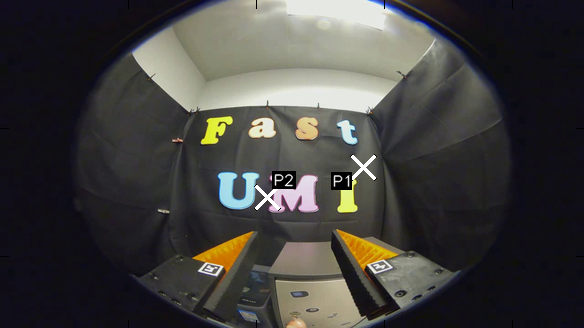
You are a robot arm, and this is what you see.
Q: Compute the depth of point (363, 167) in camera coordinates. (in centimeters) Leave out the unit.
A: 111.2
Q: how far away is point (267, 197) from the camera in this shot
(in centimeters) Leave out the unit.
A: 101.7
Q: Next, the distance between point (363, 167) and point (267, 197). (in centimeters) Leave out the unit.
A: 79.4
